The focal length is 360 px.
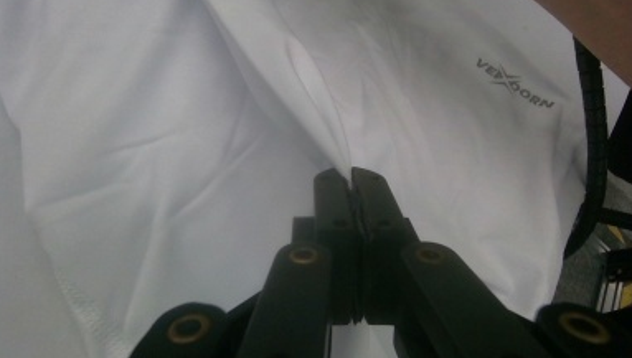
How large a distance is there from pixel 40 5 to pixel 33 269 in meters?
0.119

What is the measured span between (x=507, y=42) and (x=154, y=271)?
0.300 m

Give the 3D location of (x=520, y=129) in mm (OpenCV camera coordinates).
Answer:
(145, -35, 254)

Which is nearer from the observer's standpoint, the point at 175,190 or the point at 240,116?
the point at 175,190

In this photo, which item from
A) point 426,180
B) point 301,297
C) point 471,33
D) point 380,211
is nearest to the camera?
point 301,297

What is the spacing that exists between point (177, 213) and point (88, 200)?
1.34 inches

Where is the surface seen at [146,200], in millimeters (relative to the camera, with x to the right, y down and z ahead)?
(-71, 9, 148)

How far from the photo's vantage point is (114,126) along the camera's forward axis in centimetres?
15.4

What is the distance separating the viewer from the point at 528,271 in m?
0.201

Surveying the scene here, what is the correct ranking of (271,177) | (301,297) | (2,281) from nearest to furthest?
(301,297) < (2,281) < (271,177)

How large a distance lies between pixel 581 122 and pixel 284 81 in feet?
0.822

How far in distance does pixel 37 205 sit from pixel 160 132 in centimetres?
5.4

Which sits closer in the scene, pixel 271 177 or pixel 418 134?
pixel 271 177

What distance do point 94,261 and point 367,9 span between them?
0.214m

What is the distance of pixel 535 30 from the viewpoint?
308 millimetres

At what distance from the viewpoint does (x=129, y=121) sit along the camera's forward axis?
0.157 metres

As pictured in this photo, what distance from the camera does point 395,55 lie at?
0.234 meters

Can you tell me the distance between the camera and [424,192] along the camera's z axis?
0.203 m

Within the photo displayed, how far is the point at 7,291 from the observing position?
0.399 feet

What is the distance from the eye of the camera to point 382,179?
11.7 cm

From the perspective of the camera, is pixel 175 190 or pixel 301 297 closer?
pixel 301 297

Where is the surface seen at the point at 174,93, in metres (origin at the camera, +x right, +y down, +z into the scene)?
(-0.067, -0.041, 0.169)

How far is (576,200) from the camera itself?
0.827 ft
